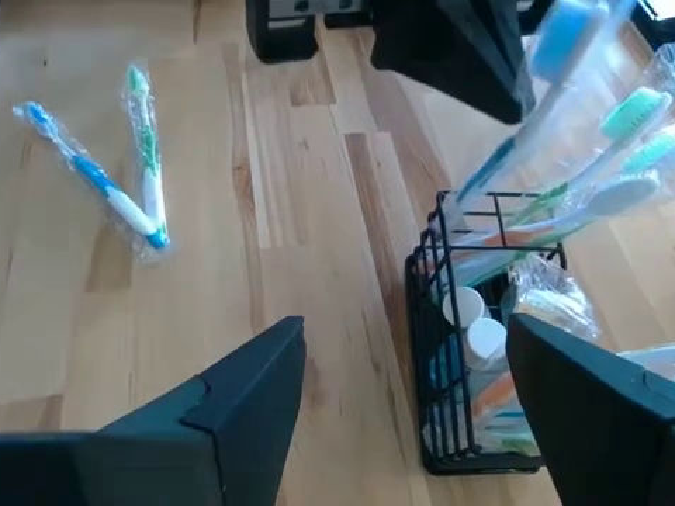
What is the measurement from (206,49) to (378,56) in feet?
1.005

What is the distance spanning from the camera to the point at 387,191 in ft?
1.295

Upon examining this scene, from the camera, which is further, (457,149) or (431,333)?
(457,149)

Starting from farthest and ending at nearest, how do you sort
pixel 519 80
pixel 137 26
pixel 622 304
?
pixel 137 26 > pixel 622 304 > pixel 519 80

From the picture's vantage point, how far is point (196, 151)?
1.319ft

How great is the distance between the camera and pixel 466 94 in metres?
0.196

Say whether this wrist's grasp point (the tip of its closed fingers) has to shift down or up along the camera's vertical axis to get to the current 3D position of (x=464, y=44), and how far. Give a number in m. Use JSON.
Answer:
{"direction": "up", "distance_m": 0.105}

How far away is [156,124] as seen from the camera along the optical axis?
41.3cm

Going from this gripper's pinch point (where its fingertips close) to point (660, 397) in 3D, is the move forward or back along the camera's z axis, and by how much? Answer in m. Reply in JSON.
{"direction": "back", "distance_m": 0.046}

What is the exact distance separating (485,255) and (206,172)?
0.804 ft

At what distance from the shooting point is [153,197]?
0.370m

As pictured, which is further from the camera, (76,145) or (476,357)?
(76,145)

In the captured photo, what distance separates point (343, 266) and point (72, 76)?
12.33 inches

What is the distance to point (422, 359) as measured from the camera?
1.014 feet

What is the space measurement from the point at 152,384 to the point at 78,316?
2.94 inches

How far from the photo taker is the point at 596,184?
8.62 inches

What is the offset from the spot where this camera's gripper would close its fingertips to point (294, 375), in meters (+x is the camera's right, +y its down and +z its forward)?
(-0.027, 0.007, -0.015)

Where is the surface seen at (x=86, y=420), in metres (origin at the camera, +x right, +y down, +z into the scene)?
(-0.155, 0.104, 0.291)

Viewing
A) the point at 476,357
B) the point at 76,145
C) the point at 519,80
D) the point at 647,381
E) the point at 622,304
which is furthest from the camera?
the point at 76,145

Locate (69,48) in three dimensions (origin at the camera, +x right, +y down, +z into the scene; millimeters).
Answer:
(-256, -196, 450)

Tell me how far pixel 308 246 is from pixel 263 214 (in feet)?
0.155

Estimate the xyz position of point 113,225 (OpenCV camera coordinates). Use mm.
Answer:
(-172, -21, 362)

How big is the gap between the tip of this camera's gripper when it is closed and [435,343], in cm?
19.9

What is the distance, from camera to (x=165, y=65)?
449 millimetres

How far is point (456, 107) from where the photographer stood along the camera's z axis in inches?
17.77

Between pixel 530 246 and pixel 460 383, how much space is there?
0.088 metres

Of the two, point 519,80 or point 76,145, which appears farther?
point 76,145
